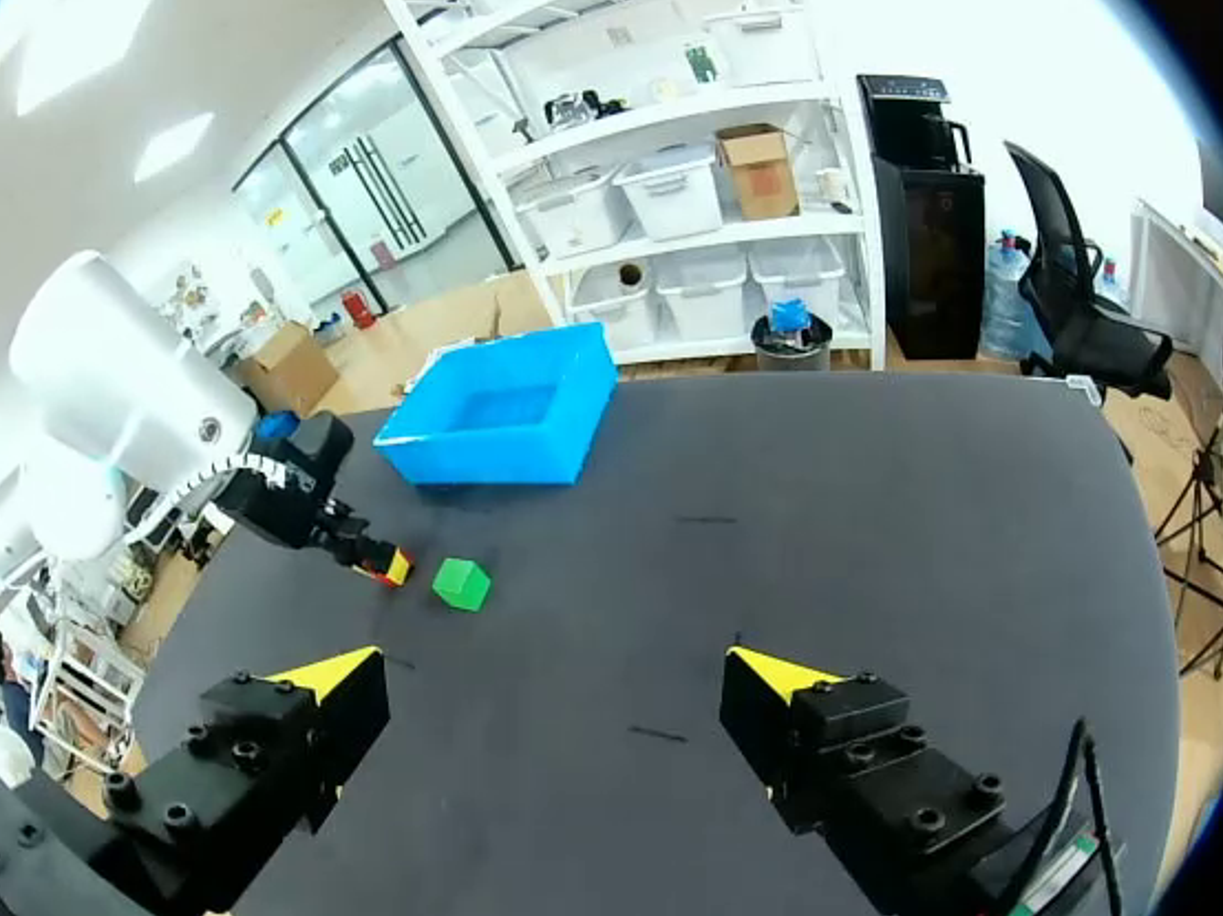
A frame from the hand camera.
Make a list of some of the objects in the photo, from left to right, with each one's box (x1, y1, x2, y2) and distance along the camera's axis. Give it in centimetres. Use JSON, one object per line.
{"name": "brown cardboard box", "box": [234, 322, 338, 417], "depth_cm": 290.1}
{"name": "red fire extinguisher", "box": [342, 291, 375, 329], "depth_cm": 365.8}
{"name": "blue plastic bin", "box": [373, 322, 618, 486], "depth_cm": 52.7}
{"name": "green cube", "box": [433, 558, 490, 611], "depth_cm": 35.0}
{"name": "clear plastic storage box", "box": [517, 170, 631, 258], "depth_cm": 124.7}
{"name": "clear plastic storage box", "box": [570, 263, 658, 353], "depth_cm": 152.6}
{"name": "clear plastic storage box", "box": [616, 143, 722, 241], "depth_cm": 108.8}
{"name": "clear plastic storage box", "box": [656, 245, 748, 340], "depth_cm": 136.0}
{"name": "brown cardboard box", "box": [717, 124, 799, 221], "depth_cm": 95.1}
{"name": "clear plastic storage box", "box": [748, 236, 846, 329], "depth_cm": 125.9}
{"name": "black trash can", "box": [751, 316, 832, 371], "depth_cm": 116.0}

